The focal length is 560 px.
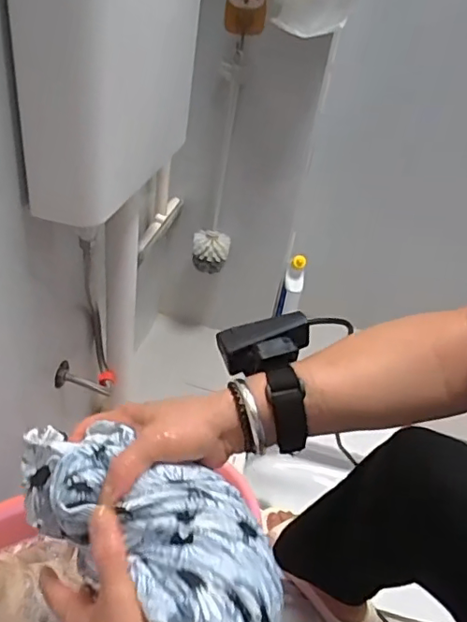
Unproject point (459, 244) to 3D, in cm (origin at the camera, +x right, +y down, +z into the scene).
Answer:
(55.5, -16.3, 144.4)

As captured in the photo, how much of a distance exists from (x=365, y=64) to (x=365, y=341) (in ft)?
2.730

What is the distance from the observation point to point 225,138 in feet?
3.859

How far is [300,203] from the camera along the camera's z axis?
135.8 cm

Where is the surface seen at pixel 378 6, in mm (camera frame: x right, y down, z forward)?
(246, -524, 1000)

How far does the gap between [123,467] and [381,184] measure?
44.70 inches

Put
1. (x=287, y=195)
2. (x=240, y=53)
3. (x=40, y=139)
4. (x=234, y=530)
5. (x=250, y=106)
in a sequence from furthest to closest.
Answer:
(x=287, y=195)
(x=250, y=106)
(x=240, y=53)
(x=40, y=139)
(x=234, y=530)

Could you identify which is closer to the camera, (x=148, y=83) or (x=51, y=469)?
(x=51, y=469)

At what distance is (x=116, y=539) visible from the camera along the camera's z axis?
0.317m

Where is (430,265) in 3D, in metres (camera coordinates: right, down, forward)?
(0.496, -0.116, 1.480)

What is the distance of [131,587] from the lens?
0.309 meters

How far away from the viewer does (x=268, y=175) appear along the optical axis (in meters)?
1.288

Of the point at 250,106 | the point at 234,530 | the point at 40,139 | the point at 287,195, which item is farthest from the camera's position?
the point at 287,195

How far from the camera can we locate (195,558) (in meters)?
0.322

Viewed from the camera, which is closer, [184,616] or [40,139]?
[184,616]

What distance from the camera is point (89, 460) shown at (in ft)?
1.209

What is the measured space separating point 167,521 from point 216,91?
897 millimetres

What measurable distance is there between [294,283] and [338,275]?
235 mm

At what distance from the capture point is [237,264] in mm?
1432

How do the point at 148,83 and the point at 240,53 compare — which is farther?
the point at 240,53

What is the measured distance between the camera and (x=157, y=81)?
82.9 centimetres

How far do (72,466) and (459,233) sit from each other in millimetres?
1279

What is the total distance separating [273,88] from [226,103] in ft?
0.302
